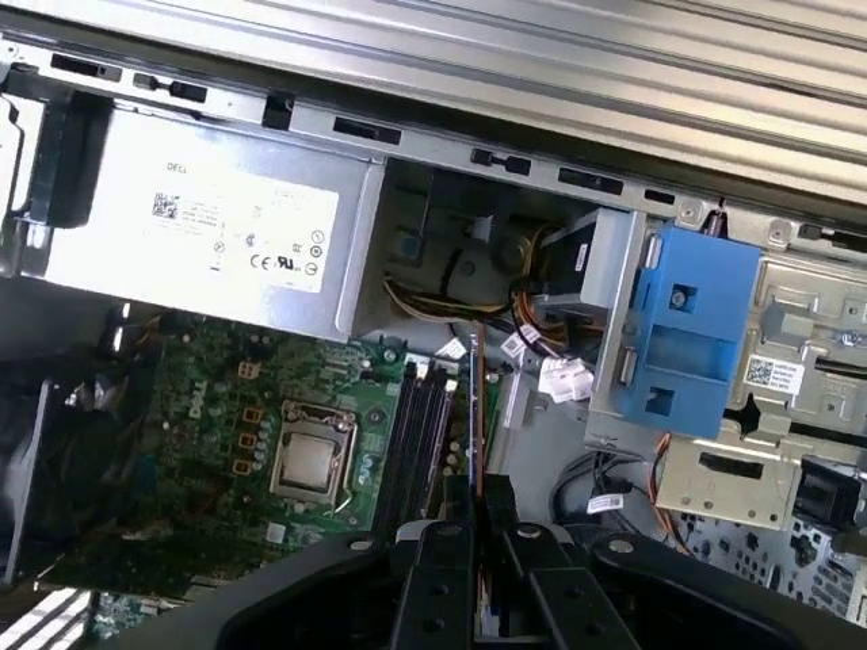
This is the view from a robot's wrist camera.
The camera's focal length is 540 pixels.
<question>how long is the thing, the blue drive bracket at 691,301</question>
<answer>Roughly 8.1 cm</answer>
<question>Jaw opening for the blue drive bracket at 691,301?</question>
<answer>Roughly 4.5 cm</answer>
